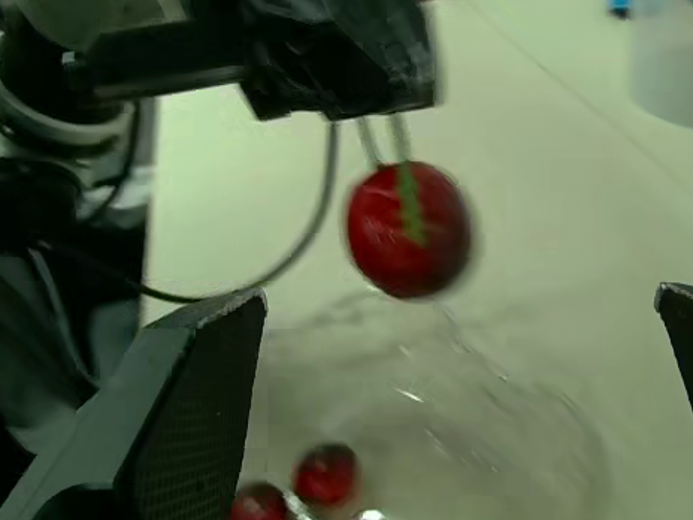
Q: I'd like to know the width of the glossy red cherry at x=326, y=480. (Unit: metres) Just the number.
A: 0.03
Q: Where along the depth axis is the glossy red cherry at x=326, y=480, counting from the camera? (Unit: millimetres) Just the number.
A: 266
